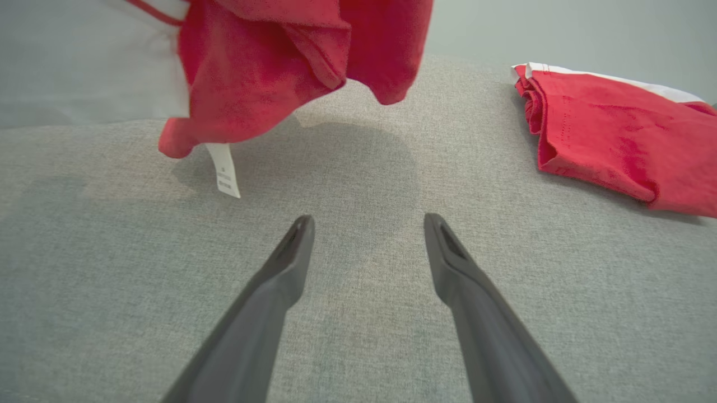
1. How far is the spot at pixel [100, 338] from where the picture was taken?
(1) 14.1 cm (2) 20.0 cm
1
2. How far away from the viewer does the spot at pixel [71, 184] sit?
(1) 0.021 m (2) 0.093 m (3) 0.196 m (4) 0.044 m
3
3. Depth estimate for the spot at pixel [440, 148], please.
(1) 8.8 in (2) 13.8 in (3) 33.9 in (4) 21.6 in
1
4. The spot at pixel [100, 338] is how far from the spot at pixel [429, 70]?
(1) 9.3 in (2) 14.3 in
2
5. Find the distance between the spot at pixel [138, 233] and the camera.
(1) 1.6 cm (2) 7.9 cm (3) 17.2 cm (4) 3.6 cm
3
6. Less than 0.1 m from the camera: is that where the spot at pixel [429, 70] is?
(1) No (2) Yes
1
